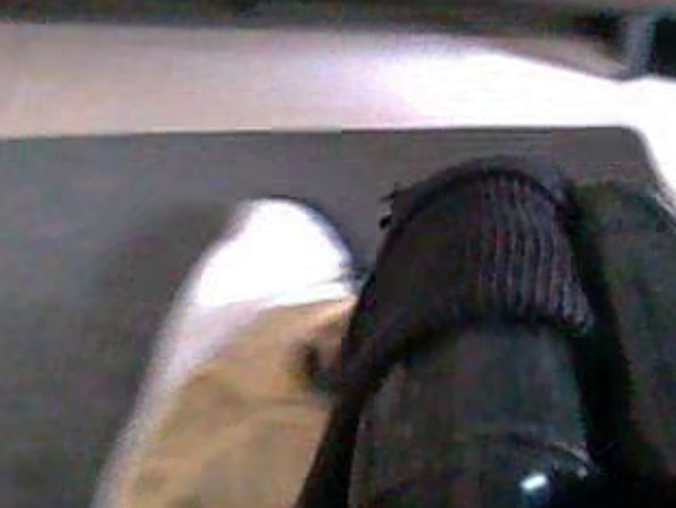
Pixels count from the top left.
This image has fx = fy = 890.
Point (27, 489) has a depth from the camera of thirty-seven centimetres.
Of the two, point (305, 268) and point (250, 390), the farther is point (305, 268).
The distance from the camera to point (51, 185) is forty-eight centimetres.
